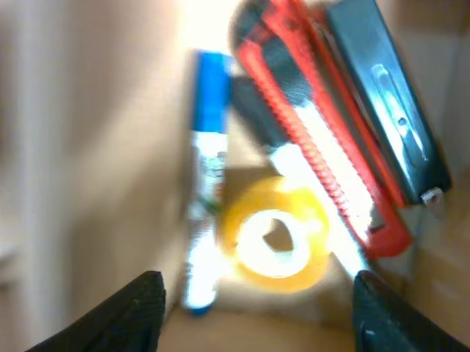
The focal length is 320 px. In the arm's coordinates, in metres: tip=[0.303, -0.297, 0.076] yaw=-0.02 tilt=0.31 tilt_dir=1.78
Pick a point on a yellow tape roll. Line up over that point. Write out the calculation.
Yellow tape roll: pixel (277, 199)
Spot straight below the gripper: (261, 220)
Error right in the picture ≈ 0.008 m
Error up in the picture ≈ 0.011 m
Picture right, in the arm's axes = (cos(yaw), sin(yaw)) = (cos(-0.02), sin(-0.02)) = (1.000, -0.020)
Picture up, in the arm's axes = (-sin(yaw), cos(yaw)) = (0.020, 1.000)
Move = error right × picture right + error up × picture up = 0.008 × (1.000, -0.020) + 0.011 × (0.020, 1.000) = (0.008, 0.011) m
Goal = tip + move = (0.303, -0.297) + (0.008, 0.011) = (0.311, -0.286) m
Distance to move = √(0.008² + 0.011²) = 0.014 m
Lined up already (within 0.02 m)? 0.014 < 0.02, so yes
